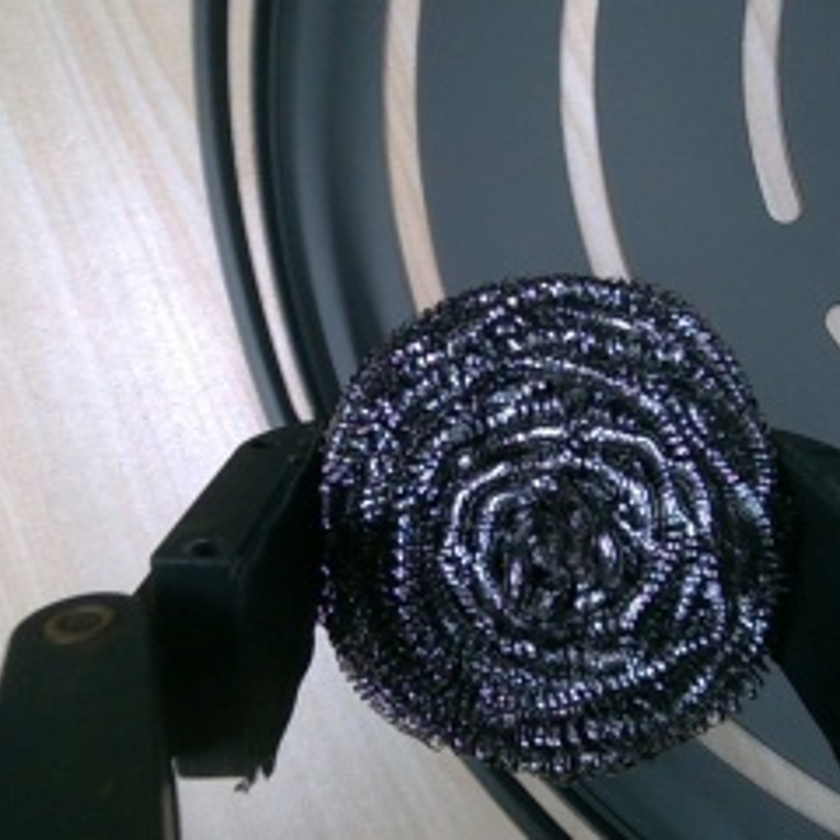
For the round steel-wool scourer @ (554,575), the width is 4.4cm.
The depth of the round steel-wool scourer @ (554,575) is 6.9cm.
